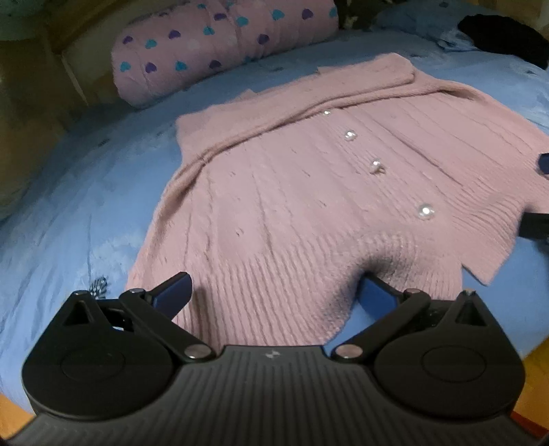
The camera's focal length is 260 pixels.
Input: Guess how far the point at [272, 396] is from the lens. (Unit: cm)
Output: about 4.5 cm
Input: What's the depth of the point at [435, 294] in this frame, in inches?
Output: about 4.4 in
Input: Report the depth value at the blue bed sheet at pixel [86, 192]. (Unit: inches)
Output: about 16.8 in
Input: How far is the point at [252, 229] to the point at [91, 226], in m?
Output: about 0.288 m
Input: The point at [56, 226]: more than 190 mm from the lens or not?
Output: yep
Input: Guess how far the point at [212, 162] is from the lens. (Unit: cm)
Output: about 31.1 cm
